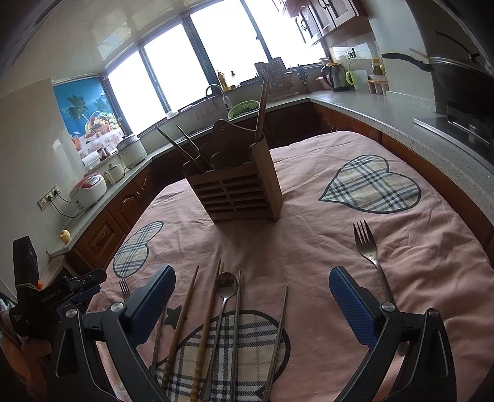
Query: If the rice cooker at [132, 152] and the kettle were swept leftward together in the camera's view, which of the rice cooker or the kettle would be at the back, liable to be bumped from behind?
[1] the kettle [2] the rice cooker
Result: 1
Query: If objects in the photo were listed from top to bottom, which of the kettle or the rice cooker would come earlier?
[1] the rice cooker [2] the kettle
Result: 2
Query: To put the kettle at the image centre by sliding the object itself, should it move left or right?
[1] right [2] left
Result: 2
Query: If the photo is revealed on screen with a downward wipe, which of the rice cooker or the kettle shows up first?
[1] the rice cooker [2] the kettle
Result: 2
